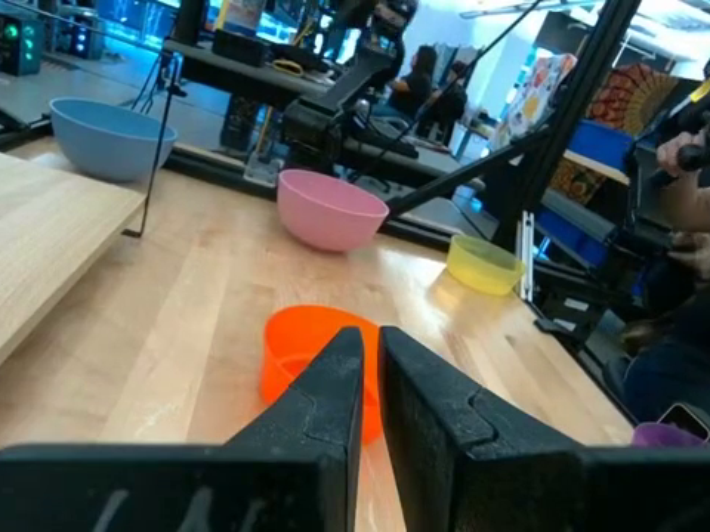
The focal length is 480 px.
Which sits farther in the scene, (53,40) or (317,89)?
(53,40)

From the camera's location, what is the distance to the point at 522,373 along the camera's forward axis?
0.511m

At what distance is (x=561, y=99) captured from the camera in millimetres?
740

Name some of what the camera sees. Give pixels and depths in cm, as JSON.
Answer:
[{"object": "table", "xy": [487, 355], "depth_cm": 51.7}]

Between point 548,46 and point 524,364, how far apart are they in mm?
4800

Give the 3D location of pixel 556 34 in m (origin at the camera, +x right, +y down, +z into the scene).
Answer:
(1.837, -2.115, 4.469)

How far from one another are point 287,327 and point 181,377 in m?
0.087

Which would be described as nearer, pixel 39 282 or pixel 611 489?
pixel 611 489

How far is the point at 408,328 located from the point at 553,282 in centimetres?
41.1

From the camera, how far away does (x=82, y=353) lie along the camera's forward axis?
0.299 m

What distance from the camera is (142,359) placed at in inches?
12.41

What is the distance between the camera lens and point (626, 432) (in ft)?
1.552

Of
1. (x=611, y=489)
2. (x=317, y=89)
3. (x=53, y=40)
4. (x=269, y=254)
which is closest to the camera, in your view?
(x=611, y=489)

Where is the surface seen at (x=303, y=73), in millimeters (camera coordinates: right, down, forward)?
(-128, -479, 1185)

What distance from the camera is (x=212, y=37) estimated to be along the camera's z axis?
1099 mm

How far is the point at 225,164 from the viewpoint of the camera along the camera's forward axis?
2.490ft

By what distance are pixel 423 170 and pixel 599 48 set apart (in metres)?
0.454

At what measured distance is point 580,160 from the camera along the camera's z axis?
2796 mm
